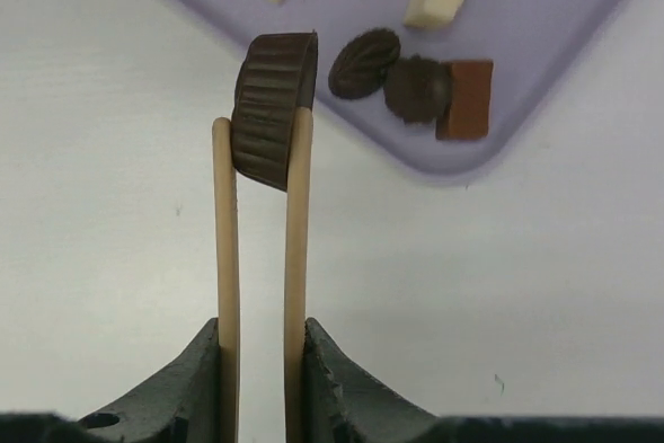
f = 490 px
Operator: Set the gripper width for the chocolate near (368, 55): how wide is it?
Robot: The span of the chocolate near (368, 55) from edge to edge is 22 mm.
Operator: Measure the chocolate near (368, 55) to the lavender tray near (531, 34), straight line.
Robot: A straight line from the chocolate near (368, 55) to the lavender tray near (531, 34) would be 77 mm long.
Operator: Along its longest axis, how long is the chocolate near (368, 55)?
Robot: Tip to tip, the chocolate near (368, 55) measures about 34 mm.
